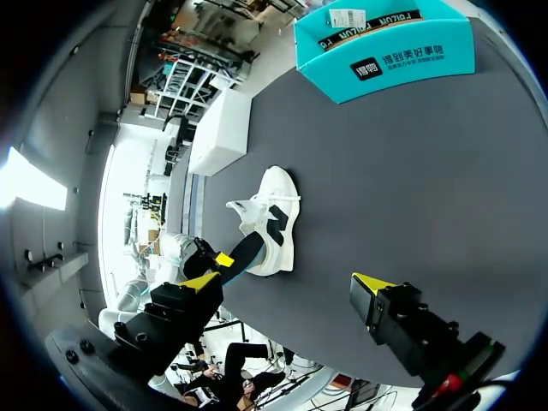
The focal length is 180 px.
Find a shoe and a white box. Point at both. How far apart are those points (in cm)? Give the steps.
Shoe: at (271, 211), depth ~ 43.5 cm
White box: at (219, 143), depth ~ 59.2 cm
Offset across the image ~ 32.3 cm
Depth offset = 59.2 - 43.5 = 15.7 cm
Straight-line distance = sqrt(offset across the image**2 + depth offset**2) = sqrt(32.3**2 + 15.7**2) = 35.9 cm
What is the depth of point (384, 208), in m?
0.310
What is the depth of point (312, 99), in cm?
45.9
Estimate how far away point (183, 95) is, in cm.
311.4
